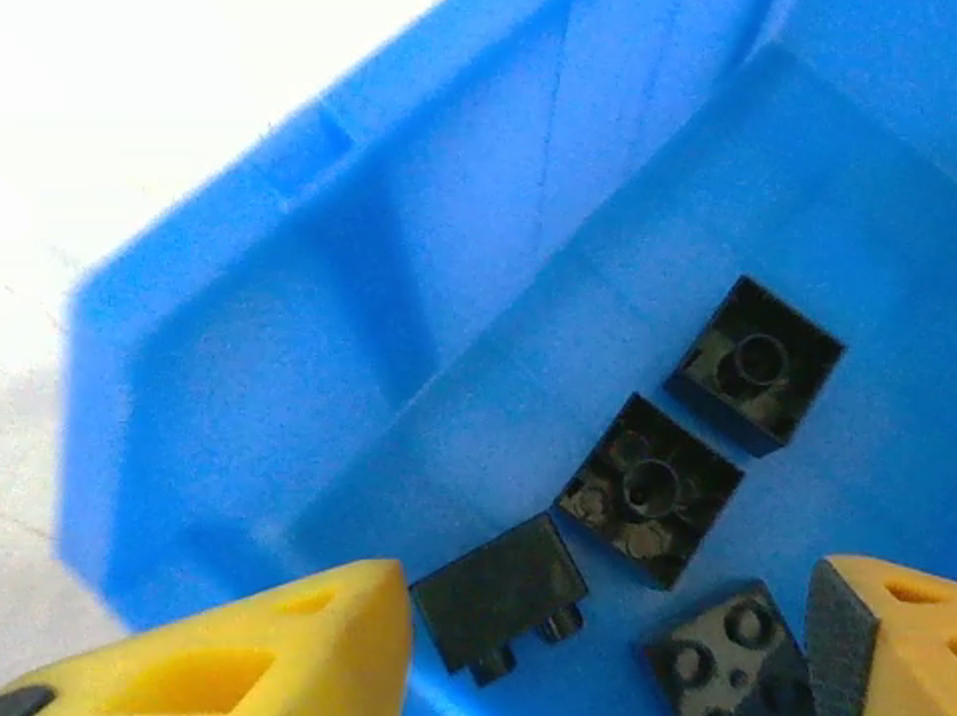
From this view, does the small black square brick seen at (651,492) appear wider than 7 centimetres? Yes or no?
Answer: No.
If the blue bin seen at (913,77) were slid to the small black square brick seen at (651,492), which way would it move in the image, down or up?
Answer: Down.
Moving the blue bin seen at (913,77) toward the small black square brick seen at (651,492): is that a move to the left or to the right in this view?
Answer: Left.
